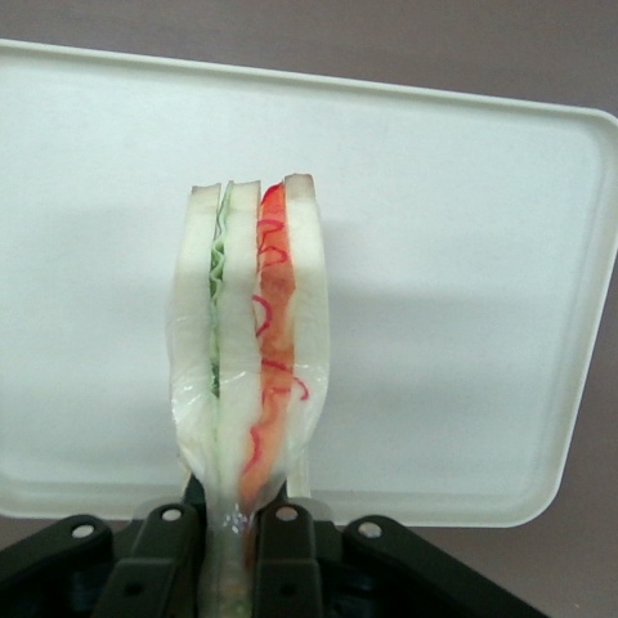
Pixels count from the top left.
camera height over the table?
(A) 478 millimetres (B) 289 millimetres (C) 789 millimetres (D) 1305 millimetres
B
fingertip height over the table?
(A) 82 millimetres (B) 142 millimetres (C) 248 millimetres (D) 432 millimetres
B
